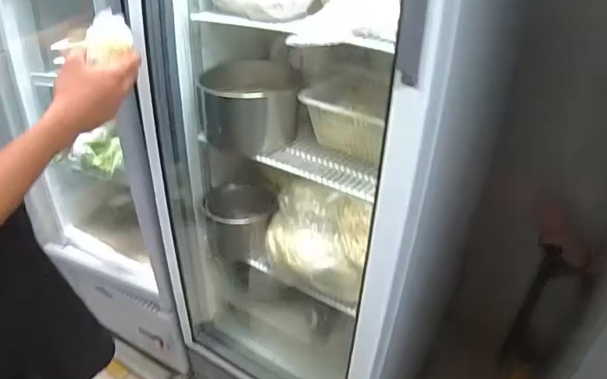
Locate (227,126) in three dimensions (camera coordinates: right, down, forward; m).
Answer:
(-0.137, -0.117, 0.870)

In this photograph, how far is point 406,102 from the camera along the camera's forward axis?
21.94 inches

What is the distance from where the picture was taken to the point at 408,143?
584 mm

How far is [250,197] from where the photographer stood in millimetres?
1064

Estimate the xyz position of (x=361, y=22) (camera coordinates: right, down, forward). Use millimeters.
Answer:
(83, -250, 677)

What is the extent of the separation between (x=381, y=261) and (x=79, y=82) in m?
0.482

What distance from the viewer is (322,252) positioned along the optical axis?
0.866 meters

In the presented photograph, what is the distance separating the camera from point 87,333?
0.783m

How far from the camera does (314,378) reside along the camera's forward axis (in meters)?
1.047

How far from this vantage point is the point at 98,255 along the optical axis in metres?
1.363

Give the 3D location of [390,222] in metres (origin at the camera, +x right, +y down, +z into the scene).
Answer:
(0.119, 0.043, 0.654)

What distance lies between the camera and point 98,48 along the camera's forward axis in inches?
22.23

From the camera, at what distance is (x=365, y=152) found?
2.848 ft
